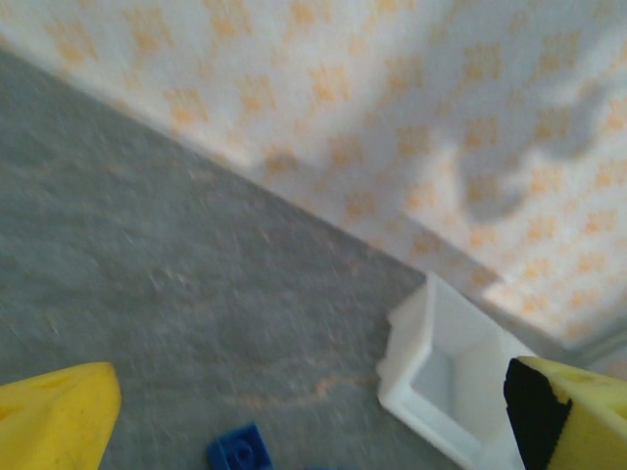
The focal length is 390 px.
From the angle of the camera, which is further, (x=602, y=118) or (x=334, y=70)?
(x=602, y=118)

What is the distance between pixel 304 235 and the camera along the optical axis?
1.711 ft

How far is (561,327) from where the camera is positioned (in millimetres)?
790

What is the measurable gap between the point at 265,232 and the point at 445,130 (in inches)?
11.16

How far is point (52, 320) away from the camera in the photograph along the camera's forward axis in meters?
0.266

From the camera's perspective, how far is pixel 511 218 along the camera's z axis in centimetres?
62.2

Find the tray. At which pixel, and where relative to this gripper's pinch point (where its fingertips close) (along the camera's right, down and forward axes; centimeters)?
(403, 352), offset (9.4, 8.4, 29.6)

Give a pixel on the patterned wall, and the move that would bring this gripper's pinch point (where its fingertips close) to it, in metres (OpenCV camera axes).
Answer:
(294,78), offset (-0.019, -0.233, 0.390)

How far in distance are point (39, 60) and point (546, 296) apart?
89.0 centimetres

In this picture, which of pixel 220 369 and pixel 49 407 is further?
pixel 220 369

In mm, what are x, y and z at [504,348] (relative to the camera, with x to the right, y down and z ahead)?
(227, 131, 445)

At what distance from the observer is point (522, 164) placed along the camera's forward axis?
561mm

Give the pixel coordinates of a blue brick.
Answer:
[238, 452]

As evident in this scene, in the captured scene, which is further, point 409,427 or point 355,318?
point 355,318

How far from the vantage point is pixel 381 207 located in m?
0.604

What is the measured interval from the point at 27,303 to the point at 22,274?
0.081ft

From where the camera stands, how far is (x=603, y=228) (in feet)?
2.089

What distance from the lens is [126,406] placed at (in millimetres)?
255

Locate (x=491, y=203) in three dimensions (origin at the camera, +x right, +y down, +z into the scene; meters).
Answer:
(0.287, -0.052, 0.604)

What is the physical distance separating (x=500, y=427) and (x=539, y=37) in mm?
441
